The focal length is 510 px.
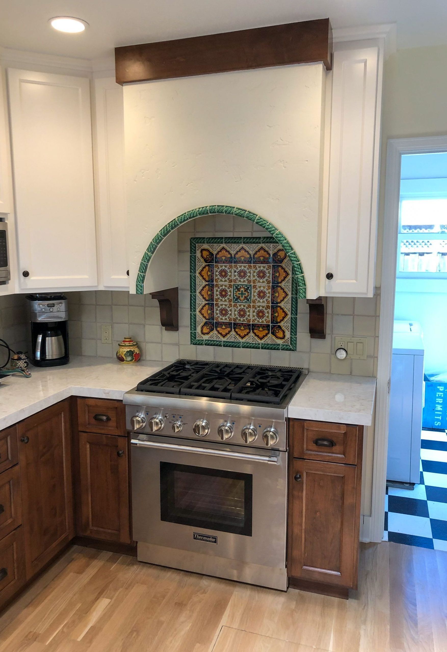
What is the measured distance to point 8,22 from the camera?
6.73 feet

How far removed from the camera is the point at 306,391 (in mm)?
2355

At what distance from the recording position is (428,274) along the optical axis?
467cm

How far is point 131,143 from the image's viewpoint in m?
2.36

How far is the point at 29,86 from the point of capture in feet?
7.84

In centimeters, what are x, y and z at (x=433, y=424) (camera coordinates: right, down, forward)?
(190, 90, 461)

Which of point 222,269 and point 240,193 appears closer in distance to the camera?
point 240,193

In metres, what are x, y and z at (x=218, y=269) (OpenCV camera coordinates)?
(-0.03, -0.31, 2.79)

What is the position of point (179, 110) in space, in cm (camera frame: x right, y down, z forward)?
(-20, -97, 229)

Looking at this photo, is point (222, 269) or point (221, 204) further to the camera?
point (222, 269)

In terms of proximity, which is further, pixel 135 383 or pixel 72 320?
pixel 72 320

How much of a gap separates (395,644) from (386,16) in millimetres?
2483

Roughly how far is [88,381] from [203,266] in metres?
0.87

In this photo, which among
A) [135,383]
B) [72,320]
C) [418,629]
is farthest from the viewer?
[72,320]

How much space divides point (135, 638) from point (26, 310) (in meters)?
1.90

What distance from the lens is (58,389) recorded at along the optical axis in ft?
7.93

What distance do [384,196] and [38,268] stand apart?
5.75 ft

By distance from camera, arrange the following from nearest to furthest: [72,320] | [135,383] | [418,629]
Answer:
[418,629] → [135,383] → [72,320]

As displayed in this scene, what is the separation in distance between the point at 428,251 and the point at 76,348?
3307 millimetres

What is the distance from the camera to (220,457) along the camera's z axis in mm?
2262

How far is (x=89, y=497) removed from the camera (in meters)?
2.54

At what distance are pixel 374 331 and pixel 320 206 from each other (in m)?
0.74

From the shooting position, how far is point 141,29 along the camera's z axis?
2.12 meters
